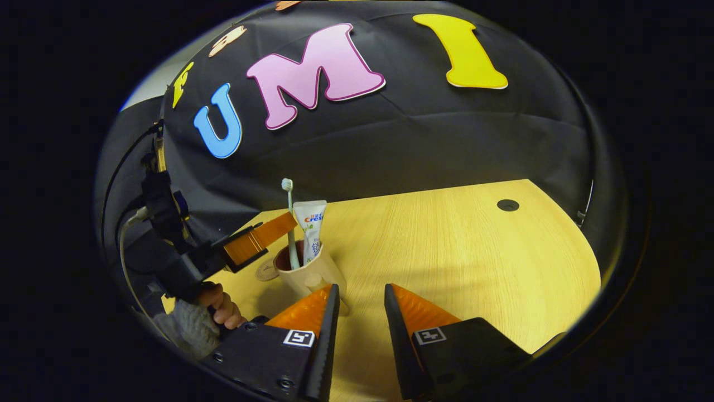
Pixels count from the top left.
From the lens, the cup @ <309, 274> is about one hundred seventy-eight millimetres away.
From the lens, the point at <474, 282> is about one hundred sixty-six millimetres away.
From the lens, the point at <464, 111> is about three hundred two millimetres away.
From the lens, the point at <473, 116> is about two hundred ninety-nine millimetres away.
From the lens, the point at <421, 122> is about three hundred fifty-six millimetres away.
From the lens, the point at <473, 271> is about one hundred eighty-two millimetres away.
The cup @ <309, 274> and the point at <464, 111> are four hundred fifty-nine millimetres apart.
